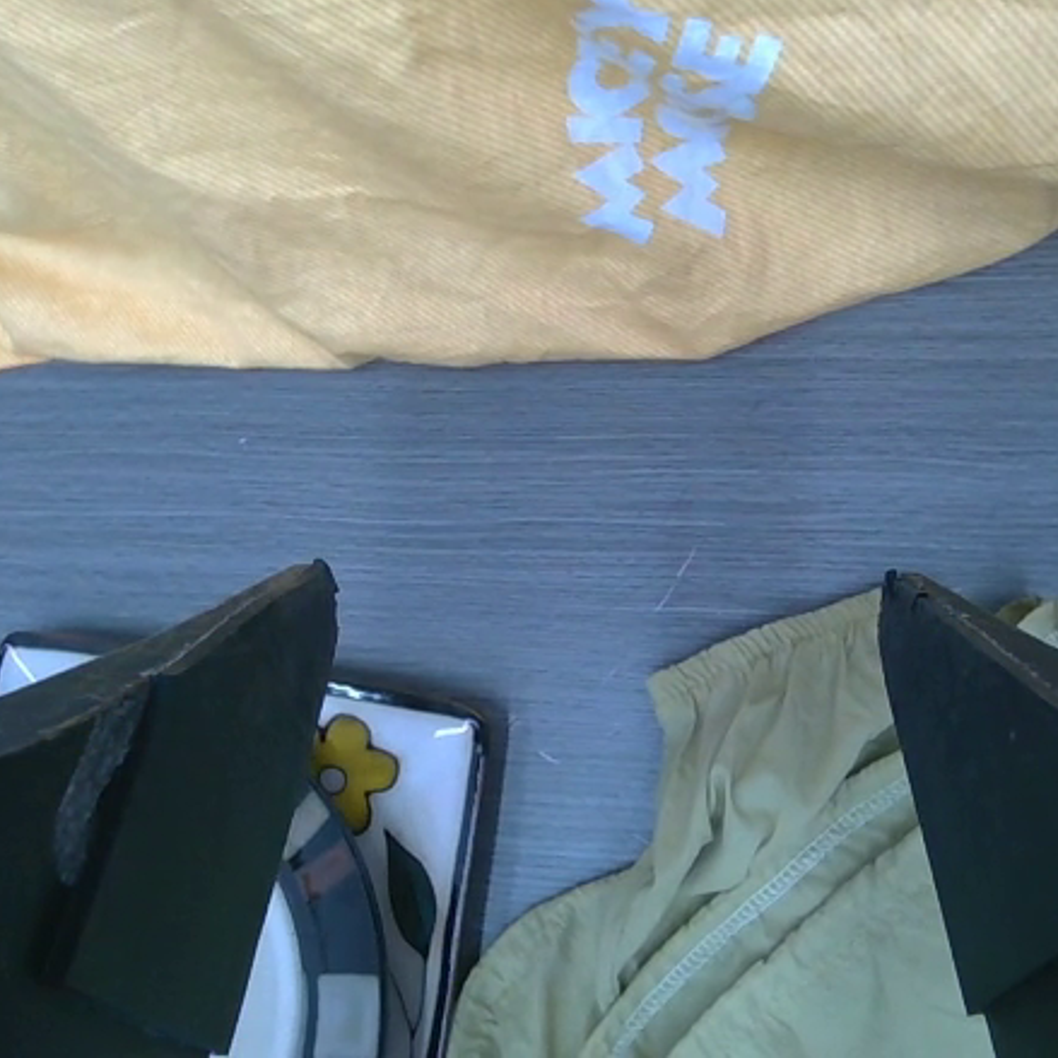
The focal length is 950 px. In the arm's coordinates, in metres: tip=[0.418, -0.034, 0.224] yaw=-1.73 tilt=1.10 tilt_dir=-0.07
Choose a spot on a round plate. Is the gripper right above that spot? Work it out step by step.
Round plate: pixel (316, 974)
Where the gripper would land: (701, 646)
Gap right in the image ≈ -0.130 m
Gap up in the image ≈ -0.111 m
Image right, in the arm's axes = (cos(yaw), sin(yaw)) = (cos(-1.73), sin(-1.73)) = (-0.159, -0.987)
Image up, in the arm's axes = (-sin(yaw), cos(yaw)) = (0.987, -0.159)
Move = gap right * image right + gap up * image up = -0.130 * (-0.159, -0.987) + (-0.111) * (0.987, -0.159) = (-0.089, 0.146) m
Target = tip + move = (0.418, -0.034) + (-0.089, 0.146) = (0.329, 0.112) m
Distance to move = sqrt((-0.089)^2 + 0.146^2) = 0.171 m
Lined up (within 0.02 m)? 0.171 >= 0.02, so no
